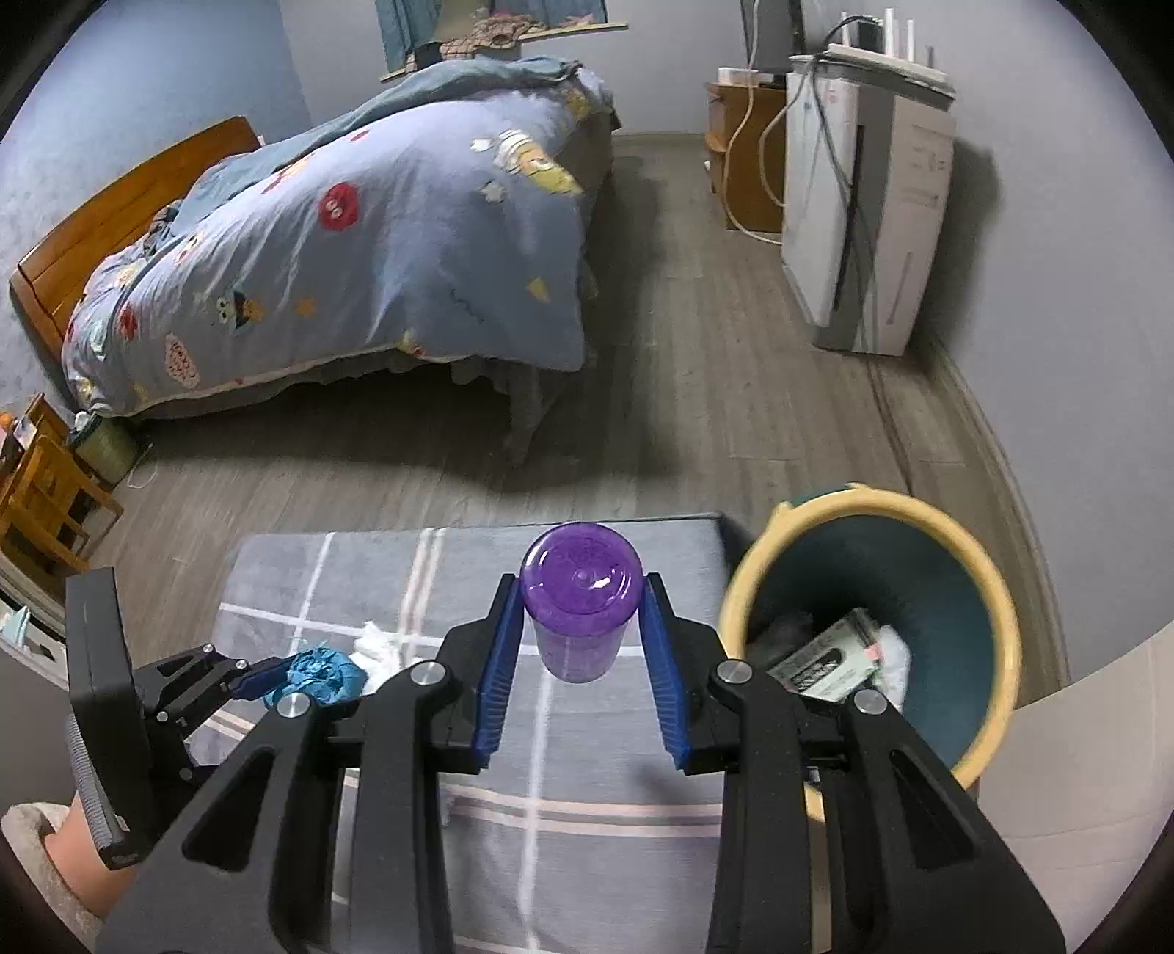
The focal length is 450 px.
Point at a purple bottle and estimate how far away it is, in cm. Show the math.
Location: (580, 587)
Edges: (520, 575), (627, 623)
Size in pixels = √((627 - 520)² + (623 - 575)²) = 117 px
Actual size ≈ 3.0 cm
Depth = focal length · actual size / size in pixels = 450 · 3.0 / 117 = 11.5 cm
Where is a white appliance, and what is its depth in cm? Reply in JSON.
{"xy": [866, 220], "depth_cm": 58.1}
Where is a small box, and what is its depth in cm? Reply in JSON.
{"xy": [829, 653], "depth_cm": 38.5}
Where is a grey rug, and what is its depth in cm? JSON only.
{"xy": [624, 814], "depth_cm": 23.5}
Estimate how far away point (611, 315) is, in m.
0.97
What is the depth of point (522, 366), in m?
0.66
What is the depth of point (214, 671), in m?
0.17
